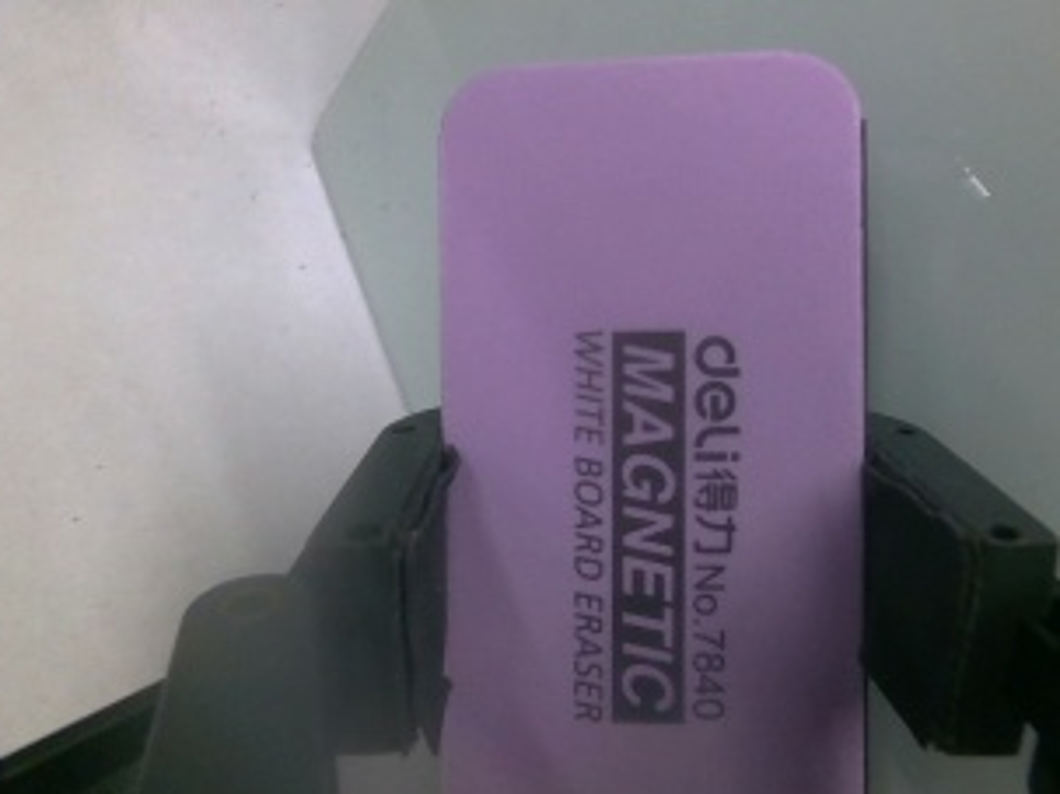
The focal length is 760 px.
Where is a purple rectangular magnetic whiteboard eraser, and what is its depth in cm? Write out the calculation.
Position in the image: (655, 341)
Edges: (453, 445), (862, 445)
Size in pixels = 862 - 453 = 409 px
Physical size: about 4.3 cm
Depth = focal length * physical size / size in pixels = 760 * 4.3 / 409 = 8.0 cm
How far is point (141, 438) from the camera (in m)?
0.156
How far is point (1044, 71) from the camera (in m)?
0.093
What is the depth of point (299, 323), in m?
0.182
